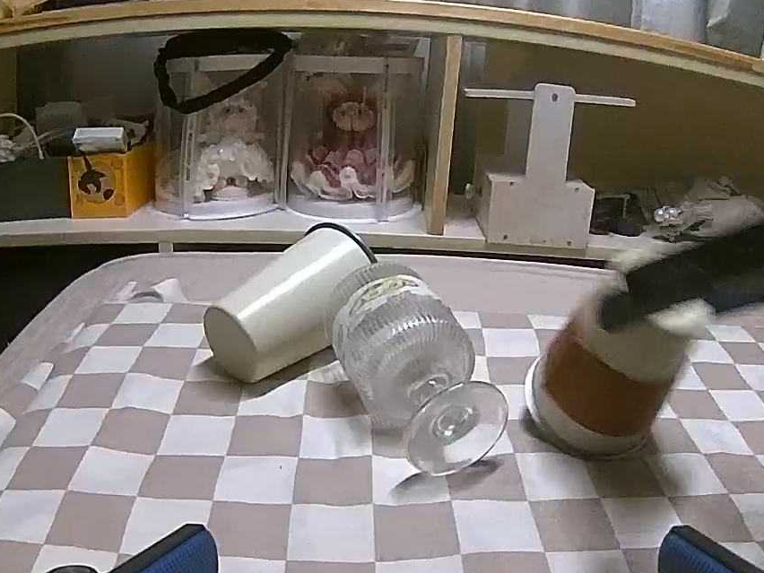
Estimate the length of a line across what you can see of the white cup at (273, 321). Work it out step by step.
Actual span ≈ 12.2 cm
Edge pixels: (219, 364), (367, 249)
Apparent span = √((367 - 219)² + (364 - 249)²) = 187 px
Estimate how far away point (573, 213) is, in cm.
79.8
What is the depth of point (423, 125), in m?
0.818
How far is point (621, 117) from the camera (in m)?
0.990
